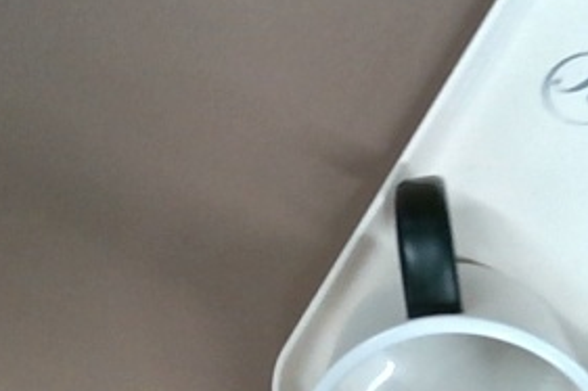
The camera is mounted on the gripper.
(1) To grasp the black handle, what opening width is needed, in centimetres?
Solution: approx. 1.5 centimeters
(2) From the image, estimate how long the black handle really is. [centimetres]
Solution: approx. 4.0 centimeters
